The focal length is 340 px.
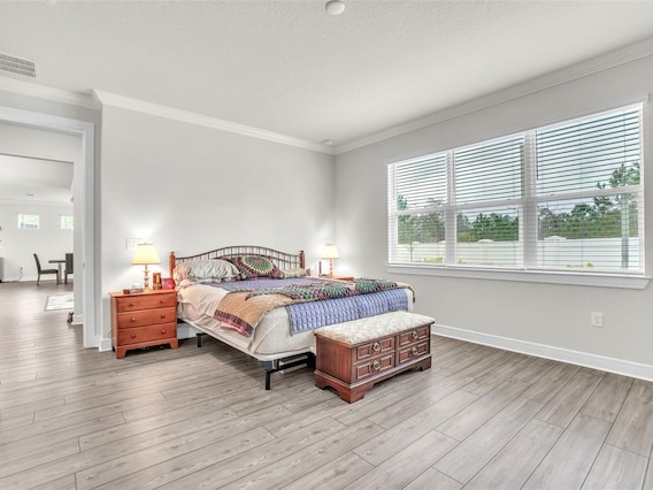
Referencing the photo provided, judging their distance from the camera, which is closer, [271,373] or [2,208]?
[271,373]

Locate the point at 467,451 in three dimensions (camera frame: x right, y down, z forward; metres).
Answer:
(0.79, 1.17, 1.93)

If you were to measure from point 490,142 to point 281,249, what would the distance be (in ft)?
10.4

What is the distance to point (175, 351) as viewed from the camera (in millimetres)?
3679

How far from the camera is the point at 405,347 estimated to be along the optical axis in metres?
2.94

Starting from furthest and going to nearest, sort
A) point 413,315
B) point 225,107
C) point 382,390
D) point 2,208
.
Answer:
point 2,208, point 225,107, point 413,315, point 382,390

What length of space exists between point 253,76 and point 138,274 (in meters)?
2.62

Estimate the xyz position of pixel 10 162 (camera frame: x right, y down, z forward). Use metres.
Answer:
(-5.74, -1.49, 5.90)

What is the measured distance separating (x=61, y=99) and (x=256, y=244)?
9.28 ft

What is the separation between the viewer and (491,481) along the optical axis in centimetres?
169

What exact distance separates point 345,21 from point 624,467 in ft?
10.7

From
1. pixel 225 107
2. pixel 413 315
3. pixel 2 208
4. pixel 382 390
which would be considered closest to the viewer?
pixel 382 390

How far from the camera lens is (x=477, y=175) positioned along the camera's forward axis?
4113 millimetres

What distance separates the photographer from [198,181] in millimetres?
4387

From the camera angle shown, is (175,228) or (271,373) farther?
(175,228)

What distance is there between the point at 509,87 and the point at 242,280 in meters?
3.69

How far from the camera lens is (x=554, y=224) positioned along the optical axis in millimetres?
3515

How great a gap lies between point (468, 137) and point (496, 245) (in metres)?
1.33

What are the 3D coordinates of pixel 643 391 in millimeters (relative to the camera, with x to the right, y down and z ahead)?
(2446, 1136, 2703)

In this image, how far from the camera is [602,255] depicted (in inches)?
126

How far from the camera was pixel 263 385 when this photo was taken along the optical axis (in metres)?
2.77

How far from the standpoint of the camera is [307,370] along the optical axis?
310cm

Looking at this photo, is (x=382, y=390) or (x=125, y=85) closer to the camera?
(x=382, y=390)
